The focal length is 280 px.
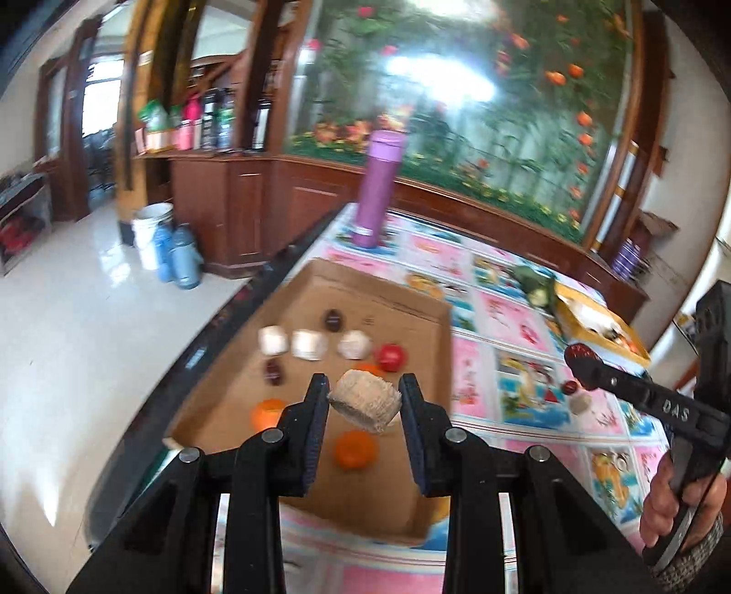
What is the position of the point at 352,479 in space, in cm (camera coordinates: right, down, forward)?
(-0.9, 14.1, 19.9)

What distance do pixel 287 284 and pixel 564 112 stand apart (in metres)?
1.583

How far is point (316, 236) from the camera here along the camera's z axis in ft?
1.676

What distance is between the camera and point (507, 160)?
115.0cm

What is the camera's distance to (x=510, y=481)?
64 mm

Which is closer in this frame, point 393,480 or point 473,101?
point 393,480

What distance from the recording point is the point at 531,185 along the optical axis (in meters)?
1.197

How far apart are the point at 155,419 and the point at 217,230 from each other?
1436 millimetres

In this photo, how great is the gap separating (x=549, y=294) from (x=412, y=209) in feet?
3.139

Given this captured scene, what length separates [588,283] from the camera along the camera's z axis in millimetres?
1246

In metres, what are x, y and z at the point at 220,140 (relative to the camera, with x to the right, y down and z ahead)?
(-0.819, -0.953, 1.246)

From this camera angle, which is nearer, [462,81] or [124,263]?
[462,81]

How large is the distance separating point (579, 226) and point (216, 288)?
2124 millimetres

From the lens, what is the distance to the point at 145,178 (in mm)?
1296

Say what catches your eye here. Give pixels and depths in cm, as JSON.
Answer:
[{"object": "tall purple flask", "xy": [378, 189], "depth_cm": 46.6}, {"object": "brown cardboard tray", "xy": [413, 329], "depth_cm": 36.5}, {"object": "red tomato-like fruit", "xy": [391, 357], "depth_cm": 28.7}]

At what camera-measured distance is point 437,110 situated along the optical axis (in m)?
1.070

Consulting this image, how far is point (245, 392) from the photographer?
0.797 feet
